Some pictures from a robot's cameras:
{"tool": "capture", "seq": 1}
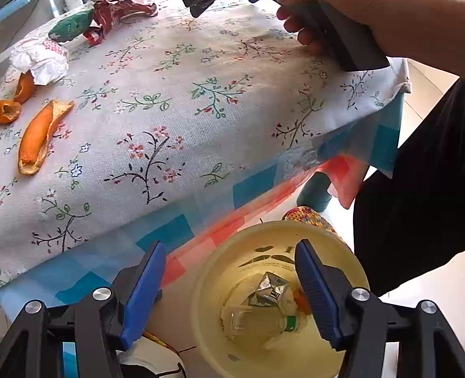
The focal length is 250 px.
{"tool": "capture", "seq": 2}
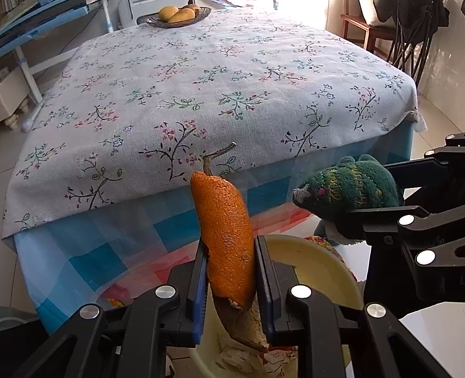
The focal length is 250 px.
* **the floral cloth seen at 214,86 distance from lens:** 24.5 centimeters.
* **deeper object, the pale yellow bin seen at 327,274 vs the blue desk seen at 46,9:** The blue desk.
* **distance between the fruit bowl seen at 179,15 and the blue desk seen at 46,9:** 75.3 centimeters.
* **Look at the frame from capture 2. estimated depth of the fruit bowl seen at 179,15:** 42.1 centimeters.
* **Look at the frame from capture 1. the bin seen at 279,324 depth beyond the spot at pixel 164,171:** 26.5 centimeters.
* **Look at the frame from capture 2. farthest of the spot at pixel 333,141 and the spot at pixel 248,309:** The spot at pixel 333,141.
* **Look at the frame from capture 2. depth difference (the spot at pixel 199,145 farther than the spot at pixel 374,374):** 15.5 centimeters.
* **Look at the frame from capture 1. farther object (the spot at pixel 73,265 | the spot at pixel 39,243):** The spot at pixel 73,265.
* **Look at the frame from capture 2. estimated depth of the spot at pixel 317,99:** 21.8 centimeters.
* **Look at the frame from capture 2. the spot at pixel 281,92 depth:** 22.5 centimeters.
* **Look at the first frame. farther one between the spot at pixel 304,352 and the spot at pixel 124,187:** The spot at pixel 304,352.
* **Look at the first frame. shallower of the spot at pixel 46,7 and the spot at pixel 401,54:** The spot at pixel 401,54.
